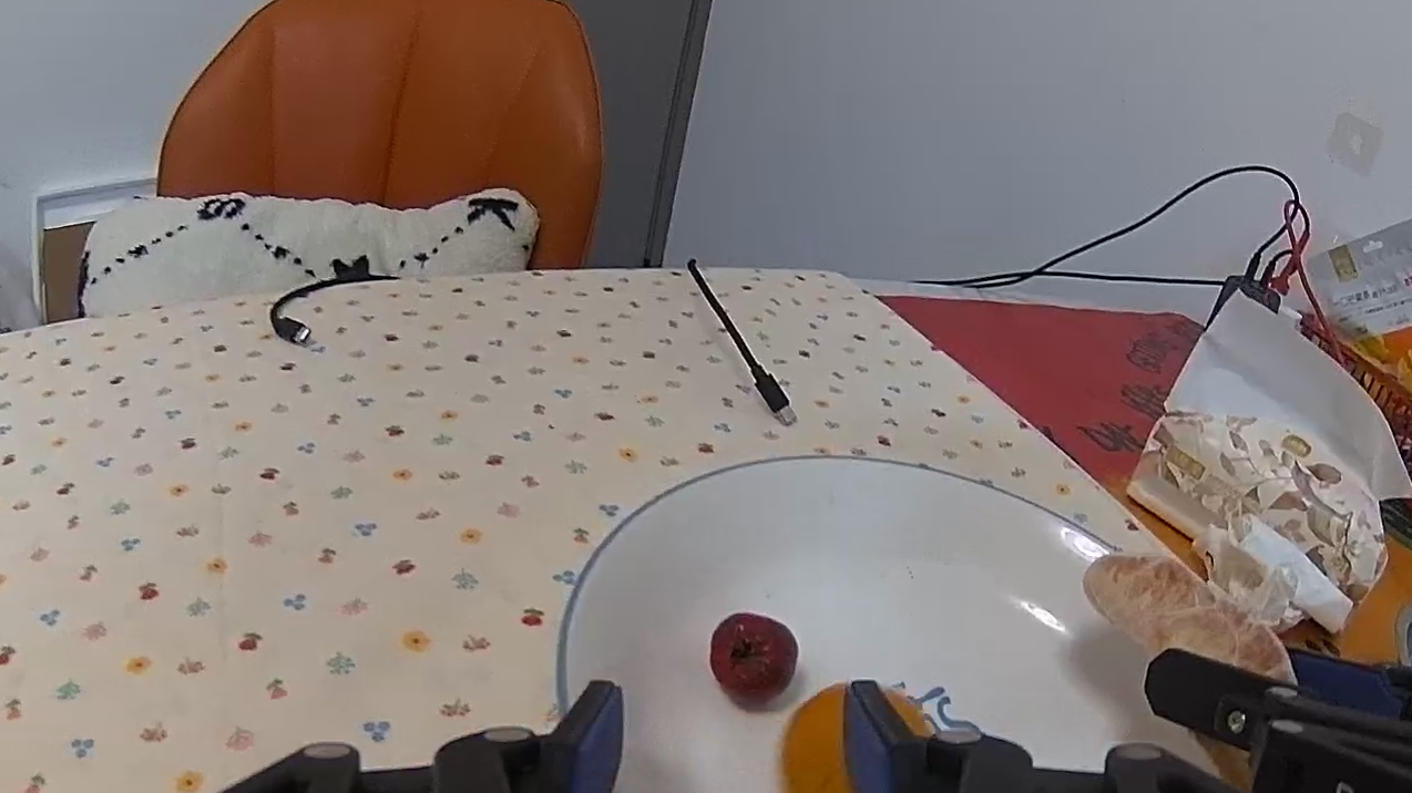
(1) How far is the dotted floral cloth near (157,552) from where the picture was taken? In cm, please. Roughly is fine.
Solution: 23 centimetres.
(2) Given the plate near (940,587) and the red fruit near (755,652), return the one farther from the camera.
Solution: The plate.
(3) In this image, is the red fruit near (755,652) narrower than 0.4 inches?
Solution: No.
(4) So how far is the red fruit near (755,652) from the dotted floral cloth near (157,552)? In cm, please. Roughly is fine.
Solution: 20 centimetres.
